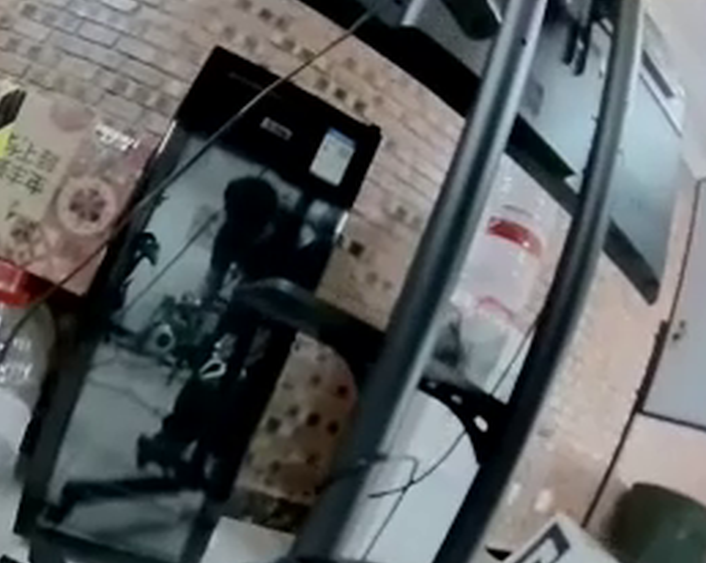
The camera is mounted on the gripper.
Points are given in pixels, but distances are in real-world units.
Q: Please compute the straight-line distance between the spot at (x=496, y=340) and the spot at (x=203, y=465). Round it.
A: That's roughly 54 cm.
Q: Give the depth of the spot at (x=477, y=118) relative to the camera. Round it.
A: That's 42 cm.
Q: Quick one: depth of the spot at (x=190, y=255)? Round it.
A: 67 cm, roughly.
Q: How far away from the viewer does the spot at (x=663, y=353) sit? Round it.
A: The camera is 118 cm from the spot at (x=663, y=353).
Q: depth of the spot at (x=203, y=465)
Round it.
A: I'd say 66 cm.
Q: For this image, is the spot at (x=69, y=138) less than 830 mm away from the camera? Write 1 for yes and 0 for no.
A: 1
